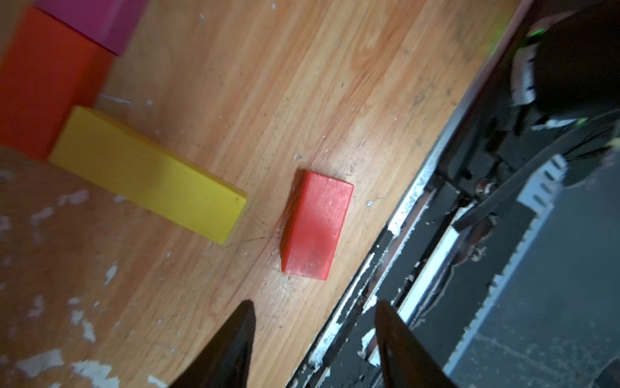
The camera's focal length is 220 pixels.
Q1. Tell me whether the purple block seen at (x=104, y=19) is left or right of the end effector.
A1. Pretty sure it's left.

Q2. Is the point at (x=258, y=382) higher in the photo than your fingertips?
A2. No.

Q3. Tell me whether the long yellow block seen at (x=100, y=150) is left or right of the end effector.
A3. Pretty sure it's left.

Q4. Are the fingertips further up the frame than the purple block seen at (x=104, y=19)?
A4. No.

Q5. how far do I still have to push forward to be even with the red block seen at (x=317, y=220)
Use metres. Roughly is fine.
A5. Close to 0.05m.

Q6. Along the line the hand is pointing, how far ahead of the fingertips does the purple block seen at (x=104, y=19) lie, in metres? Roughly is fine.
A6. The purple block seen at (x=104, y=19): 0.06m.

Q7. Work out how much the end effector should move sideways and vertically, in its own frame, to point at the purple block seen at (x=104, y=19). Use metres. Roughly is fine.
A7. Shift 0.09m left and 0.11m up.

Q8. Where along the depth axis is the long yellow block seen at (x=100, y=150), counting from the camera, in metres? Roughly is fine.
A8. Its depth is about 0.11m.

